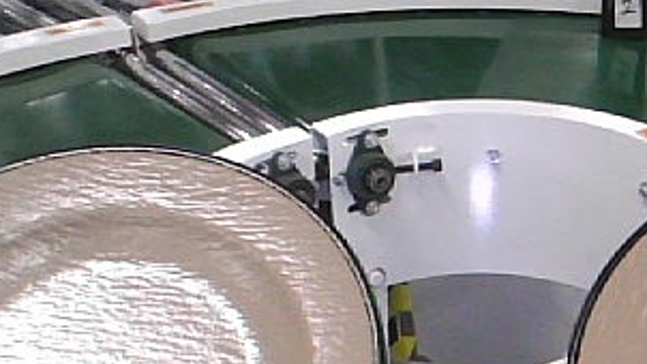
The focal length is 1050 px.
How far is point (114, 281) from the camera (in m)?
0.46
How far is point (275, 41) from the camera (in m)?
1.70
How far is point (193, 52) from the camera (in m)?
1.61
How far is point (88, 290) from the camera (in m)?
0.46
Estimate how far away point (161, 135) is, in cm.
133.1
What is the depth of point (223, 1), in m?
1.69
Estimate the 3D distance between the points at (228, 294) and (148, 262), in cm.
4.0
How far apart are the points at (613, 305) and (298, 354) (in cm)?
13.1
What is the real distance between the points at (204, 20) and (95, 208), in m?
1.24
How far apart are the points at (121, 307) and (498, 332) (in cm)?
185.1
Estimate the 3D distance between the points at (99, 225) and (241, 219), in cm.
6.3
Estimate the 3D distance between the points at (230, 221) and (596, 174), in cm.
83.5
